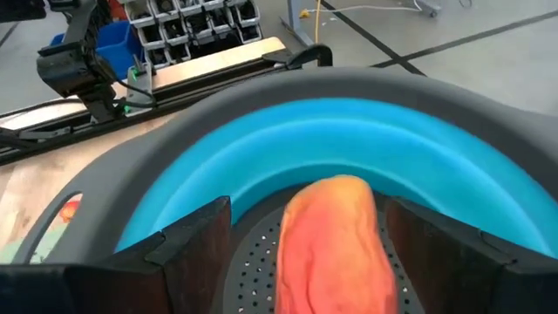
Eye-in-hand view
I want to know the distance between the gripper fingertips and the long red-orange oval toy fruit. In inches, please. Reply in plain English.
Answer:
Looks like 1.3 inches.
